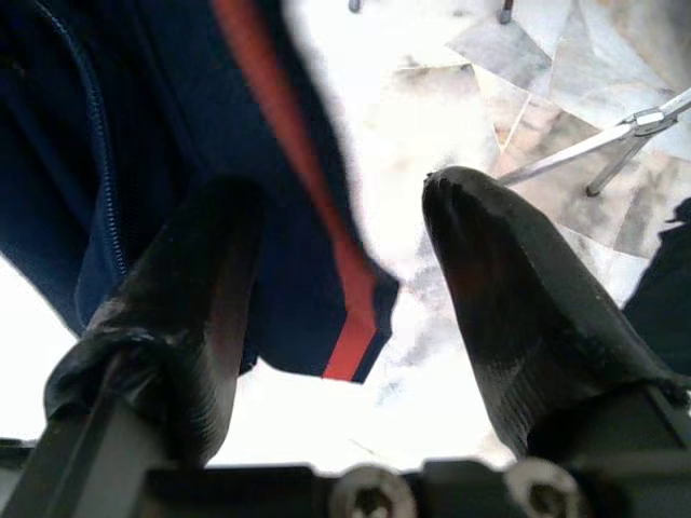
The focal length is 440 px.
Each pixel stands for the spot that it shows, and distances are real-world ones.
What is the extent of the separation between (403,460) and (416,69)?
82.4cm

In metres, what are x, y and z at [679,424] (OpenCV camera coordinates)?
(0.041, 0.021, 0.053)

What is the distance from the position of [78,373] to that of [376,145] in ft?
2.955

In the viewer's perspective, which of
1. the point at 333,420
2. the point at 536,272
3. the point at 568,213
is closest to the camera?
the point at 536,272

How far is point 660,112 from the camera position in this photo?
26.15 inches

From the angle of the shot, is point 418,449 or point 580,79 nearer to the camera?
point 418,449

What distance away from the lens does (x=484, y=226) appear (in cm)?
7.4

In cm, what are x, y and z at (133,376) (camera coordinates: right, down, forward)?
(-3.1, 1.8, 6.2)

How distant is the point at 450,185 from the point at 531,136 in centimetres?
106.0

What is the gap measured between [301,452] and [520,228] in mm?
756

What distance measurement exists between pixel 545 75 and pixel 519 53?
8.5 cm

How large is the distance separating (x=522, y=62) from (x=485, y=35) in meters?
0.114

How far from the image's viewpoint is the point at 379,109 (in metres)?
0.949

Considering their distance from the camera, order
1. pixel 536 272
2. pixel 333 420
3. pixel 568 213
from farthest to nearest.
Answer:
pixel 568 213, pixel 333 420, pixel 536 272

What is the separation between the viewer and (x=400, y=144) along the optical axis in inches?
36.87

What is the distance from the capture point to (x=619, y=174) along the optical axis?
1065 millimetres

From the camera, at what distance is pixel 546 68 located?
3.619ft

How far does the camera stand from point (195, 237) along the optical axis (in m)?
0.069

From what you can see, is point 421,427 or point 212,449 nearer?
point 212,449

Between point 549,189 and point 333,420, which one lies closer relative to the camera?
point 333,420

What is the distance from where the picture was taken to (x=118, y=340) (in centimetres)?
6.3

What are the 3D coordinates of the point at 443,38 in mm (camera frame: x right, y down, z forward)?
(234, -518, 1048)

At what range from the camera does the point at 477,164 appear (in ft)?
3.171
